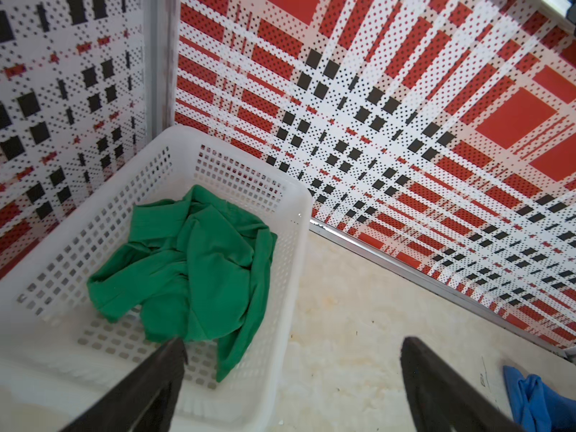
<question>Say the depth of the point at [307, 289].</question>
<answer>17.8 inches</answer>
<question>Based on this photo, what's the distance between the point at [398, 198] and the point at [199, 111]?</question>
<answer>17.1 inches</answer>
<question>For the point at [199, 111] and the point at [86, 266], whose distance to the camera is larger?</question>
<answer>the point at [199, 111]</answer>
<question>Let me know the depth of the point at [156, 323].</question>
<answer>12.3 inches</answer>
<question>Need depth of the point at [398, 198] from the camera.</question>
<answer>20.2 inches</answer>
